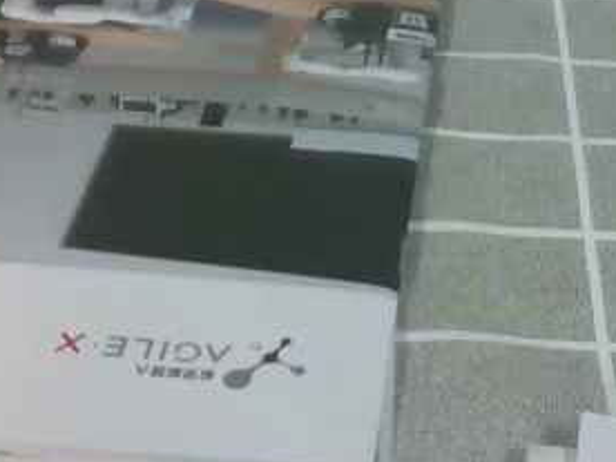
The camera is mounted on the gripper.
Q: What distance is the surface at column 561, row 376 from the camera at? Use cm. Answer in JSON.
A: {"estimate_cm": 29.3}
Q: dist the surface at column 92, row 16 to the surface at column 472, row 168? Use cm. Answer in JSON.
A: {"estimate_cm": 12.4}
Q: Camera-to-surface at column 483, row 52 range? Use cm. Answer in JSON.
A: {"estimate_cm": 39.1}
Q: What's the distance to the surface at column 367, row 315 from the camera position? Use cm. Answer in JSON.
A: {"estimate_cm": 30.5}
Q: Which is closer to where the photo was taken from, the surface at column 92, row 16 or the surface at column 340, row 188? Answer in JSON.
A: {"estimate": "surface at column 340, row 188"}
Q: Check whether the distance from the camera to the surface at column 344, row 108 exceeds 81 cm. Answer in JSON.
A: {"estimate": false}
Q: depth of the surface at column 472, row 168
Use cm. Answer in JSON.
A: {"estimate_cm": 35.0}
